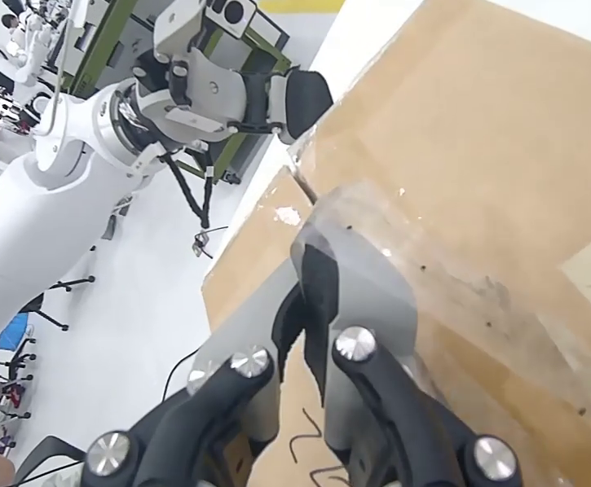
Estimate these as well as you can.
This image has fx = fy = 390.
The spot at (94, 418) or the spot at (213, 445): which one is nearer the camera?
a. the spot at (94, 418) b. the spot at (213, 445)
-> b. the spot at (213, 445)
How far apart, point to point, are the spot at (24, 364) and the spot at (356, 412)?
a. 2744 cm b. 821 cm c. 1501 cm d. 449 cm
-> d. 449 cm
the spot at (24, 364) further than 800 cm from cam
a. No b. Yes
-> a. No
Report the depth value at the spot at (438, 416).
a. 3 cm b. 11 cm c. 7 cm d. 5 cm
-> c. 7 cm
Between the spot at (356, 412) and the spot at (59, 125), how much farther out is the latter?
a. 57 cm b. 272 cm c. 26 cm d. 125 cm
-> c. 26 cm
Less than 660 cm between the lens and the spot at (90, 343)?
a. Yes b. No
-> a. Yes
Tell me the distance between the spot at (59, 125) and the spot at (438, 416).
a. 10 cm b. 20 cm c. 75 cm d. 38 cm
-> d. 38 cm
